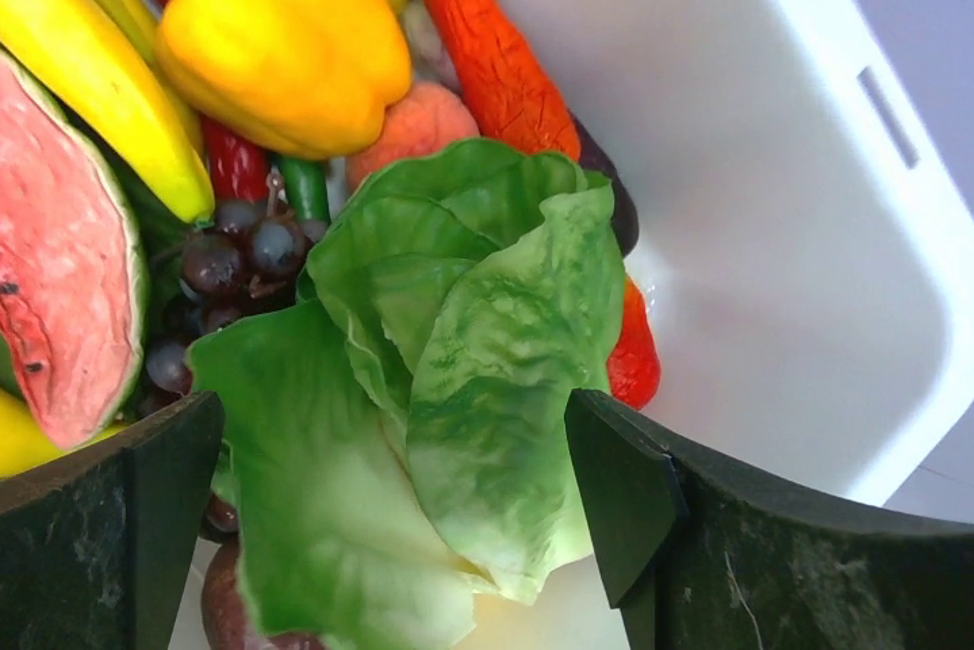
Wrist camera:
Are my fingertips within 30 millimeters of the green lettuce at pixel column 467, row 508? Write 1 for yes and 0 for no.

0

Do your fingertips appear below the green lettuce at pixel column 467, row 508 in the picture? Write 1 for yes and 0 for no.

0

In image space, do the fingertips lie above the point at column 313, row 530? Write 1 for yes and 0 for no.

1

